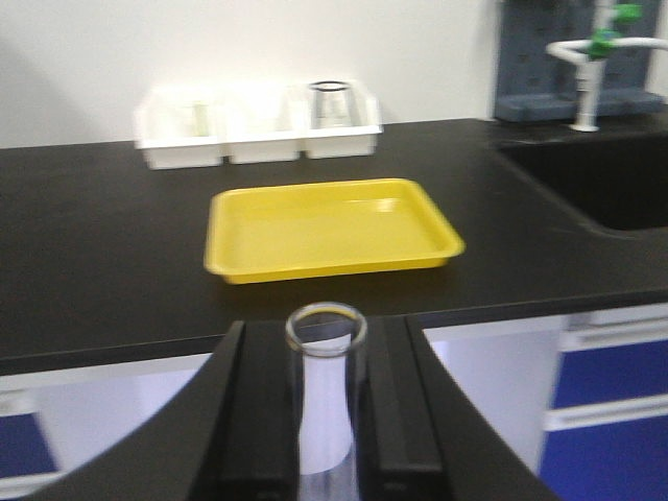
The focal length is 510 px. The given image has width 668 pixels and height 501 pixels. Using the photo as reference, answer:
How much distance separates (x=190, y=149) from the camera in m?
1.02

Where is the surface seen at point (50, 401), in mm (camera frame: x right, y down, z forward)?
(-330, 208, 622)

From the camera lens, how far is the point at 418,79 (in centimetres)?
125.2

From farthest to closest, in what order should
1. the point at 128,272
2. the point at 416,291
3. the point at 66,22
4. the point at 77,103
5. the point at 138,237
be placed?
the point at 77,103
the point at 66,22
the point at 138,237
the point at 128,272
the point at 416,291

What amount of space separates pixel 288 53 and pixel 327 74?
10.2cm

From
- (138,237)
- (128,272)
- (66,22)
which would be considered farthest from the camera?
(66,22)

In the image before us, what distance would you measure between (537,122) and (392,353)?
126.4 centimetres

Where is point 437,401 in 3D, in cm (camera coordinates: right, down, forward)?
(1.9, 2.9, 8.6)

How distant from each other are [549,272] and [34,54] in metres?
1.09

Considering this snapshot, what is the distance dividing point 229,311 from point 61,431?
26.9 cm

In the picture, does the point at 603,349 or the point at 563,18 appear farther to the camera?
the point at 563,18

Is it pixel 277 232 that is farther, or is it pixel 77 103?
pixel 77 103

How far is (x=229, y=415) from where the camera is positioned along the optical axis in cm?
8.7

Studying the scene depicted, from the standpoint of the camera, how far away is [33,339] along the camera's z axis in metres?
0.58

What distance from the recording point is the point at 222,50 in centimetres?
115.2

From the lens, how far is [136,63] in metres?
1.14

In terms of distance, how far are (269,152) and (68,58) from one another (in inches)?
19.30

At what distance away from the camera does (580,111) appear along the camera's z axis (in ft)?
3.90

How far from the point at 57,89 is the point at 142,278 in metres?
0.68

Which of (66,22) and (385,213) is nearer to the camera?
(385,213)

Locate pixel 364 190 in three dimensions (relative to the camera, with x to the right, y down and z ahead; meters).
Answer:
(0.068, -0.064, 0.871)

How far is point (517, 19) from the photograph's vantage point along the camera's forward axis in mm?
1194

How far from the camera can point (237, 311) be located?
617 millimetres
